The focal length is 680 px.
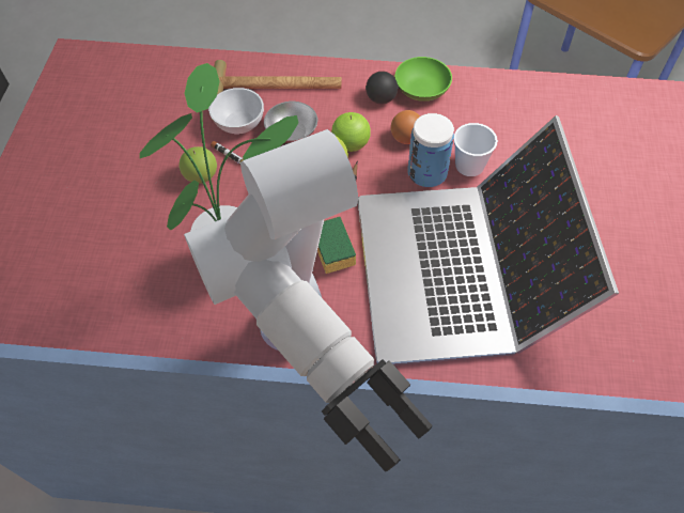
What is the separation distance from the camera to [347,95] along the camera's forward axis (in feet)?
4.75

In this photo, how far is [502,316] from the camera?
3.766 feet

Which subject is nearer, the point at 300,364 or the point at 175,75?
the point at 300,364

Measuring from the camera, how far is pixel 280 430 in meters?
1.10

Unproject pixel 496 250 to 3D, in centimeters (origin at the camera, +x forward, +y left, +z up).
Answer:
(120.8, -27.4, 1.0)

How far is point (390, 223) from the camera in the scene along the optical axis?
4.114 feet

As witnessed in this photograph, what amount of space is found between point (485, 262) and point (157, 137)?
1.939 ft

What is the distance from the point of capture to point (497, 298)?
1.17 metres

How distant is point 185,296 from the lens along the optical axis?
1.19 m

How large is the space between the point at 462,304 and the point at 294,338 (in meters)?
0.54

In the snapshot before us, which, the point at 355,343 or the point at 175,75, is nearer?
the point at 355,343

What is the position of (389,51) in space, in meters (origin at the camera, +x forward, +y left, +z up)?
(2.588, -0.180, 0.776)

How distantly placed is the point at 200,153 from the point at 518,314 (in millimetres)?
647

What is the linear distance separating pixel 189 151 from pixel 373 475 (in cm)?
69.3

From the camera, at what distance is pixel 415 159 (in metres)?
1.26

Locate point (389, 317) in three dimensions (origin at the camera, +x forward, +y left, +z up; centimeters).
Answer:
(115.1, -8.0, -10.4)

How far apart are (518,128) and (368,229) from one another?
0.41m

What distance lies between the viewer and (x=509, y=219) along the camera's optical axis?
1194 mm

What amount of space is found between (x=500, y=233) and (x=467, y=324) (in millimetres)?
182

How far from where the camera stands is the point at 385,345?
1.12 metres
